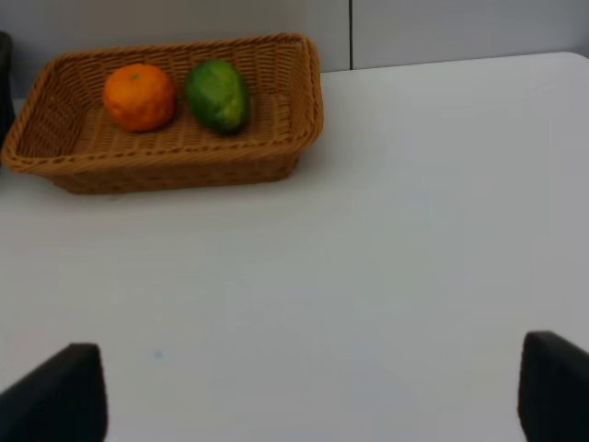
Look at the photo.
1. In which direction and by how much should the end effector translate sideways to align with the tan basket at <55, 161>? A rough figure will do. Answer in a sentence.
With respect to the gripper tips, the lateral displacement of the tan basket at <55, 161> is 208 mm left.
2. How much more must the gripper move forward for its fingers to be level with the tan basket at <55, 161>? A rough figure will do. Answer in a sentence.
Only counting the approach direction, the tan basket at <55, 161> is forward of the fingertip plane by 371 mm.
